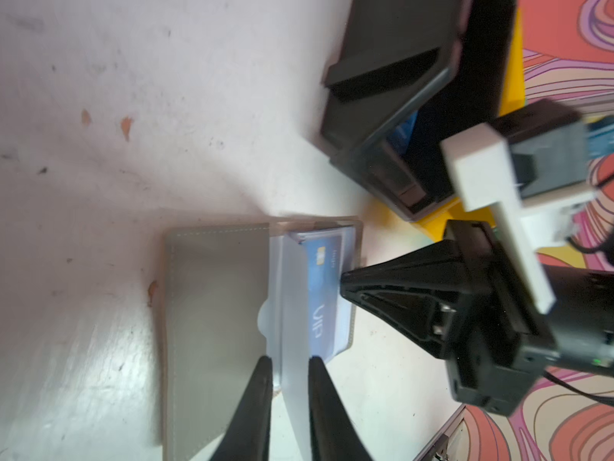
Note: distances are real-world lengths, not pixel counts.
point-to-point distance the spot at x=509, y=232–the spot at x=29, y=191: 194 millimeters
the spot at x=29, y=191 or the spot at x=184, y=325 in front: the spot at x=29, y=191
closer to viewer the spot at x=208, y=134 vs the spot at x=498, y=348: the spot at x=208, y=134
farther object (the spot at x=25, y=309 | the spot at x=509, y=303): the spot at x=509, y=303
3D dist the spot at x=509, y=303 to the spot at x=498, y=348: 23 millimeters
